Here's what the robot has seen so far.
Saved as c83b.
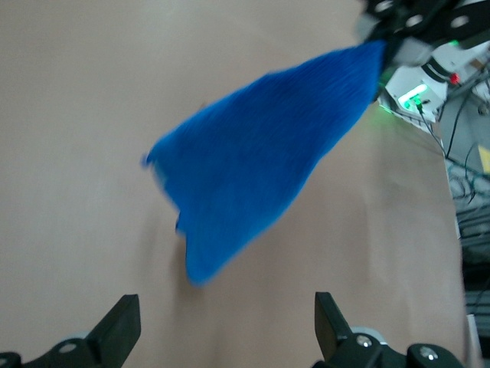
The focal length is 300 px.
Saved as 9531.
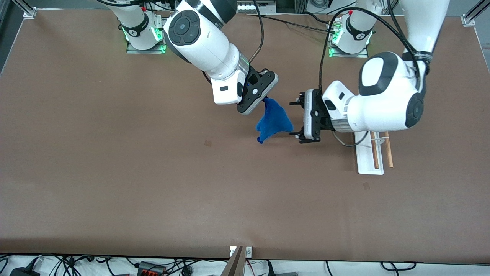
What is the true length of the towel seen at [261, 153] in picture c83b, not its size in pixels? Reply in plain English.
It comes to about 8.3 in.
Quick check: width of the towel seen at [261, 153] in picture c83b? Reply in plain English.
About 3.7 in.
